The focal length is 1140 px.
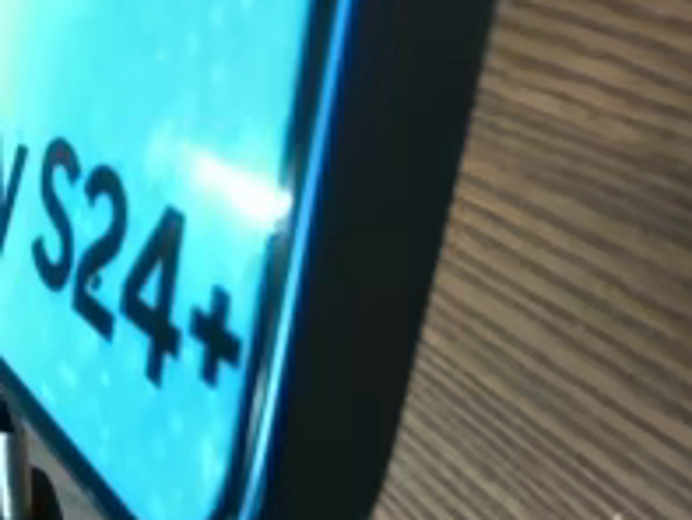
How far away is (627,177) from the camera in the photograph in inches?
7.08

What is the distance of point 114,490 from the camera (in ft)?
0.195

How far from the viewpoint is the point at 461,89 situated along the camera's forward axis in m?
0.048

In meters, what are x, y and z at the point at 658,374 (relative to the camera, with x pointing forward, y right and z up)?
(0.167, 0.040, -0.016)

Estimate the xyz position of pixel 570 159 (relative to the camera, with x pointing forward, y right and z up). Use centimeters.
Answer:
(18.9, 3.3, 1.5)

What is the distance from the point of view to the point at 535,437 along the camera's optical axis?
0.181 m

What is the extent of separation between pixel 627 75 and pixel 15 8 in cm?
12.8

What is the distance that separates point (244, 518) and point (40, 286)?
2.5 cm

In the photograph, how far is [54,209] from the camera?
0.067 meters

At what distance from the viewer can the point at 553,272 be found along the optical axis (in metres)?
0.186

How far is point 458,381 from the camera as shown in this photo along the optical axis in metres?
0.196

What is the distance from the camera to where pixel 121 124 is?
6.0cm

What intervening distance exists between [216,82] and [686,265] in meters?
0.127

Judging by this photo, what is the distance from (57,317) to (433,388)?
13.8cm

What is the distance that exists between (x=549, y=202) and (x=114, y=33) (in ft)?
0.447

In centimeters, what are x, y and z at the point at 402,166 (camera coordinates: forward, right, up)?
(4.8, 0.2, 0.4)

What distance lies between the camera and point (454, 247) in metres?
0.204
